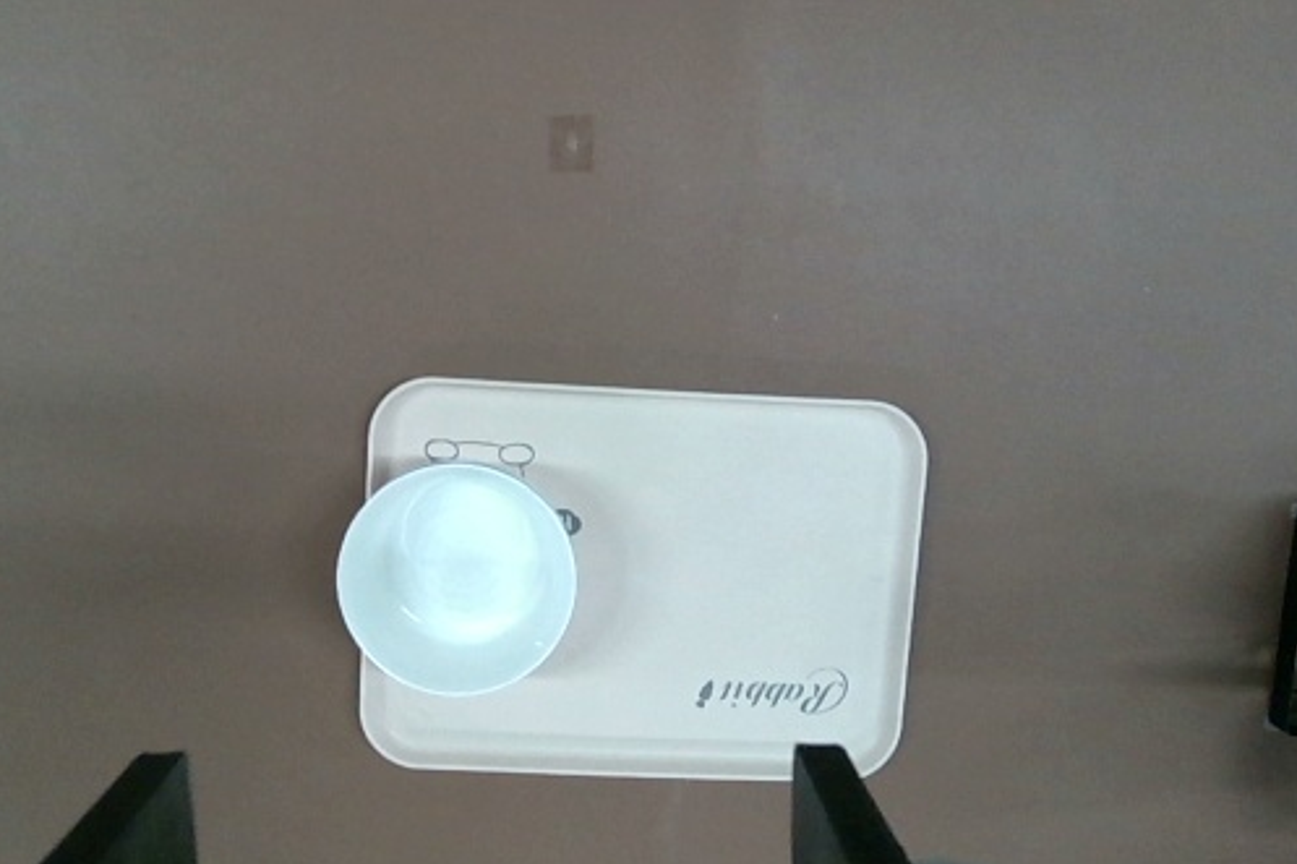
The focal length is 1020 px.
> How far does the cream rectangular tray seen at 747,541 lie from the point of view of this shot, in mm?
564
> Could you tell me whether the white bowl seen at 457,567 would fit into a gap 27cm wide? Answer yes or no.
Yes.
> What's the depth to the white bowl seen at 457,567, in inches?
21.4
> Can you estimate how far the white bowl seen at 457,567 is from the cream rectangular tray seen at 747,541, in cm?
16.1
